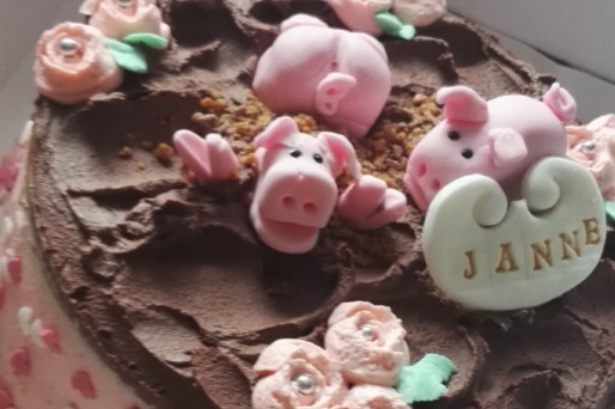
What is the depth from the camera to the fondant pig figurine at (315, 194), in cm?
27.6
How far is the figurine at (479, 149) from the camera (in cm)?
32.0
